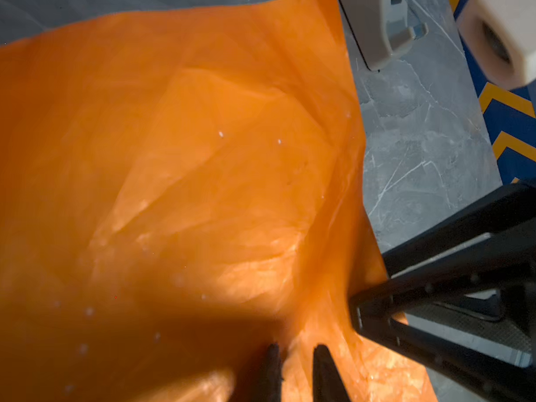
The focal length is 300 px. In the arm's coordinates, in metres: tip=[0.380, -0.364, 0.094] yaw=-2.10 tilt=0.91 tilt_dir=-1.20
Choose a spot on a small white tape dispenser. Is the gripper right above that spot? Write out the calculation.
Small white tape dispenser: pixel (365, 2)
Spot straight below the gripper: (299, 361)
Offset right in the image ≈ 0.118 m
Offset up in the image ≈ 0.231 m
Image right, in the arm's axes = (cos(yaw), sin(yaw)) = (cos(-2.10), sin(-2.10)) = (-0.505, -0.863)
Image up, in the arm's axes = (-sin(yaw), cos(yaw)) = (0.863, -0.505)
Move = offset right × image right + offset up × image up = 0.118 × (-0.505, -0.863) + 0.231 × (0.863, -0.505) = (0.140, -0.218) m
New position = tip + move = (0.380, -0.364) + (0.140, -0.218) = (0.520, -0.582) m
Distance to move = √(0.140² + (-0.218)²) = 0.259 m
Lined up (within 0.02 m)? 0.259 ≥ 0.02, so no
